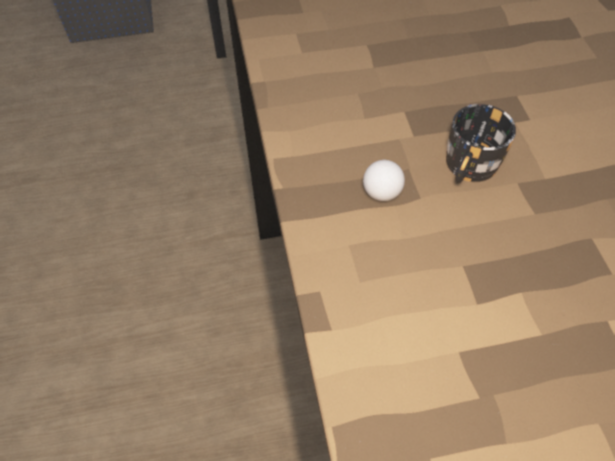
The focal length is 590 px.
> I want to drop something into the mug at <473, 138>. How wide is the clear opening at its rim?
About 8 cm
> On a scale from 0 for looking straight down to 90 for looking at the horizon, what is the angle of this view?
About 34 degrees
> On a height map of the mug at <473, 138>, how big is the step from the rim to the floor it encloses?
About 7 cm
